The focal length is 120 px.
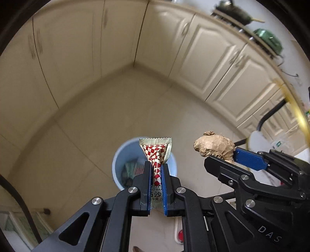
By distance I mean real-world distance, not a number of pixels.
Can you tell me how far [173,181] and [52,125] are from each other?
36.63 inches

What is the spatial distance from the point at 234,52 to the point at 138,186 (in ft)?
3.16

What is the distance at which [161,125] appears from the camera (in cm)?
86.4

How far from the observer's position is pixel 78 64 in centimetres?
55.7

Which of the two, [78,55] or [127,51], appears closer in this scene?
[78,55]

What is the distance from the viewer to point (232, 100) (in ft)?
2.87

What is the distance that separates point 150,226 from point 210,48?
3.902 ft

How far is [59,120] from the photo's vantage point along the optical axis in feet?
2.21

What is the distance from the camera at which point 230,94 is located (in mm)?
848

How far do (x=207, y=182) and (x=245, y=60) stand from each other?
0.91 m

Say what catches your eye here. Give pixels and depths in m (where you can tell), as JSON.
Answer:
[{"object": "pale blue bin", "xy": [117, 164]}, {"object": "ginger root", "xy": [213, 146]}, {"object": "tiled floor", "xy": [97, 120], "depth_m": 0.758}, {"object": "red-and-white checkered sachet", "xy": [156, 153], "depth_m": 0.135}]

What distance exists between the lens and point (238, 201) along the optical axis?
64mm

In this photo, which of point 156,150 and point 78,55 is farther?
point 78,55

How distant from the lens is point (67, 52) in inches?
16.34

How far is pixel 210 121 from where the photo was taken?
1008mm

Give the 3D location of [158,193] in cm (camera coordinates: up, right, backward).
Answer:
(-5.3, 0.3, -10.4)

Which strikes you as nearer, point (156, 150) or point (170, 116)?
point (156, 150)

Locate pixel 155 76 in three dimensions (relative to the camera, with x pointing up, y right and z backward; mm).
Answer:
(581, -7, -1115)
